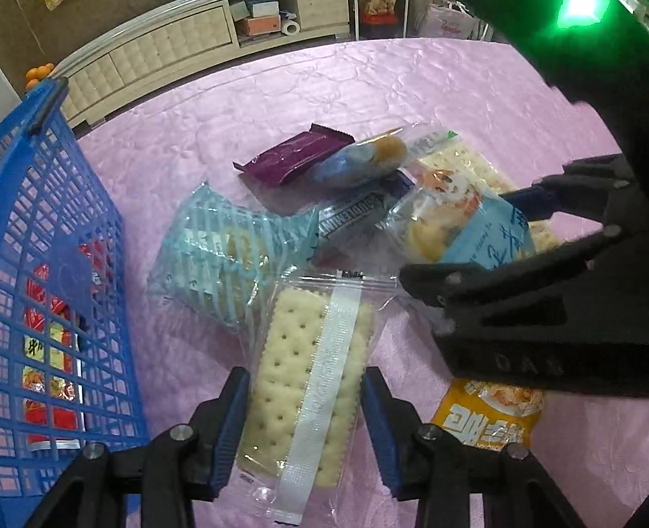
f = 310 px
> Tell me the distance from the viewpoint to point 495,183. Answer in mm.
193 millimeters
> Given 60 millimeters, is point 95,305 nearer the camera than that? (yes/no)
no
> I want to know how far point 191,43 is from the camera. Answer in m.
1.04 meters
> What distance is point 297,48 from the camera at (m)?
1.24 meters
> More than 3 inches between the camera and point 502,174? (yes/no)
yes
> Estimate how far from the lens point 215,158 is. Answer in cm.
23 centimeters
